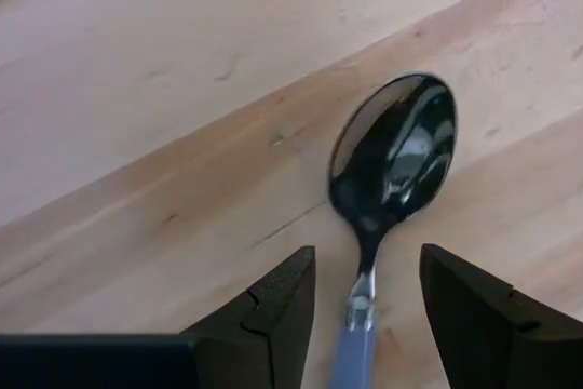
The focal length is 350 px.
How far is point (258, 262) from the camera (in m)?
0.117
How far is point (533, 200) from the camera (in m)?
0.124
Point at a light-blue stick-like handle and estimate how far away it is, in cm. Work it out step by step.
Location: (352, 365)
Opposite edges: (334, 356), (372, 359)
Apparent size = √((372 − 334)² + (359 − 356)²) = 38 px
Real size ≈ 1.3 cm
Distance = focal length × real size / apparent size = 350 × 1.3 / 38 = 12.0 cm
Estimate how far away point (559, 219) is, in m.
0.129
